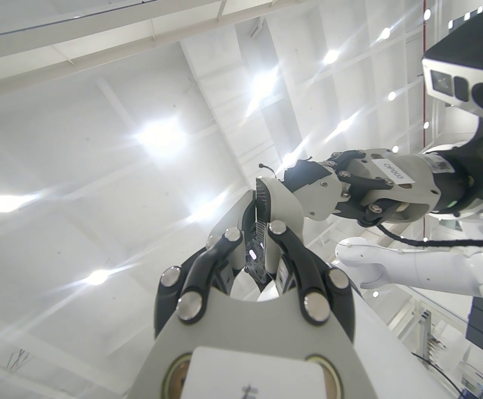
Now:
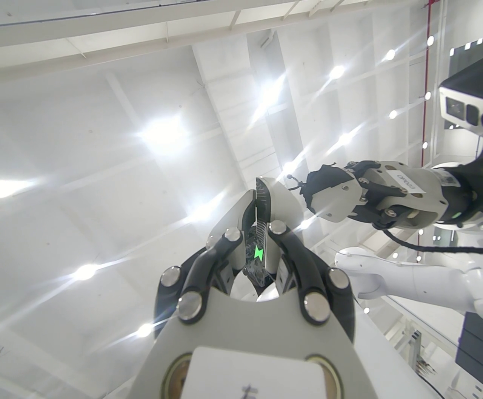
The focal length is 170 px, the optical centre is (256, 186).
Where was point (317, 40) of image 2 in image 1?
[309, 24]
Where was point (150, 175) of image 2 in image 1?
[150, 178]
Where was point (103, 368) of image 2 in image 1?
[124, 365]
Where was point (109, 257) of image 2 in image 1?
[119, 261]
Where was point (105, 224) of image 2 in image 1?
[112, 229]
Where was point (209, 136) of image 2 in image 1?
[206, 134]
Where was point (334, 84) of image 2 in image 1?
[329, 70]
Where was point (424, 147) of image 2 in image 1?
[425, 127]
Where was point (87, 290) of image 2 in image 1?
[101, 294]
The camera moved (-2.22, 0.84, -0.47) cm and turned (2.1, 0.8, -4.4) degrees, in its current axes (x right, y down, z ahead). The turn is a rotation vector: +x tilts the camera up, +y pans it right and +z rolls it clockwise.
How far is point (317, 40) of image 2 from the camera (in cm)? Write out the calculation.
Match in image 1: (309, 24)
Lens distortion: small
Without the rotation = (309, 24) rotated by (-2.1, -0.8, 4.4) degrees = (316, 40)
Disparity in x = 316 − 317 = -1 px, too small to triangulate
Estimated depth ≈ 263.9 cm
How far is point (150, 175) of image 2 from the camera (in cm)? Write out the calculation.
Match in image 1: (150, 178)
Lens distortion: small
Without the rotation = (150, 178) rotated by (-2.1, -0.8, 4.4) degrees = (148, 176)
Disparity in x = 148 − 150 = -2 px, too small to triangulate
Estimated depth ≈ 211.3 cm
